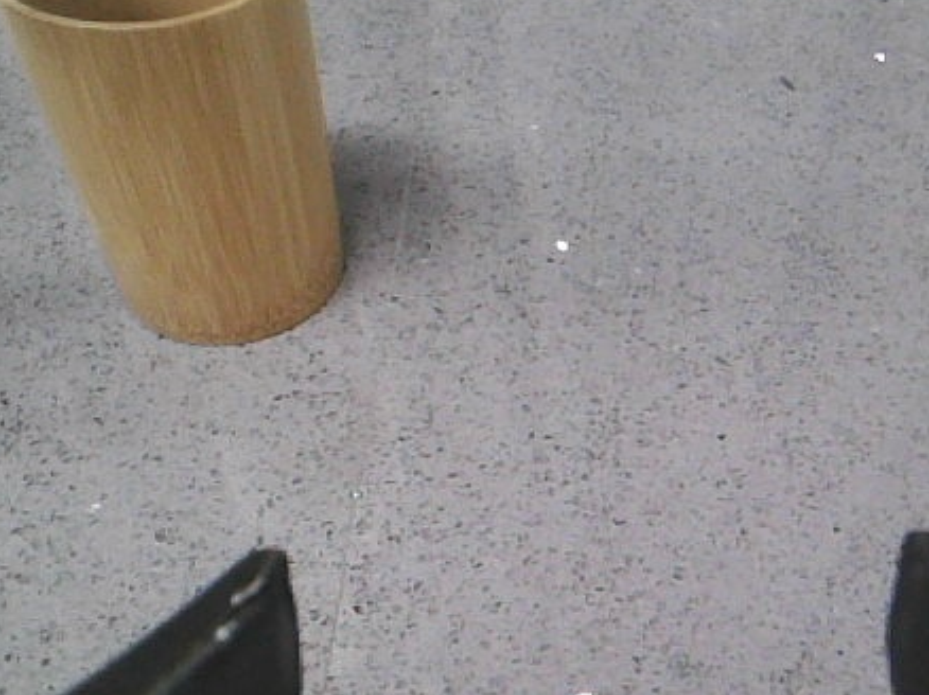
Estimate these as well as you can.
teleop check: sideways distance from claw to the bamboo cup?
left: 11.8 cm
how about the bamboo cup, up or down from the gripper's centerline in the gripper cam?
up
